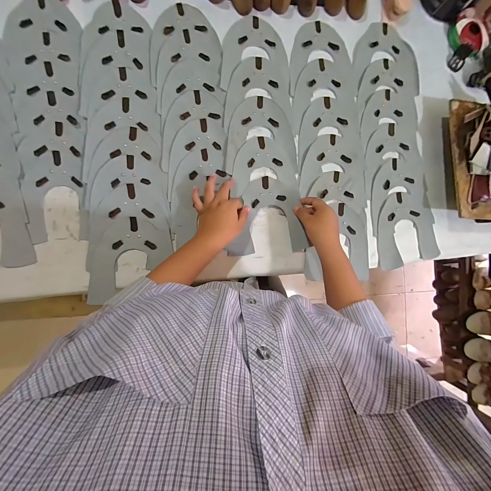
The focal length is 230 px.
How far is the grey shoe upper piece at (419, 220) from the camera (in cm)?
52.2
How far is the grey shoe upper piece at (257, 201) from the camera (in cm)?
47.6
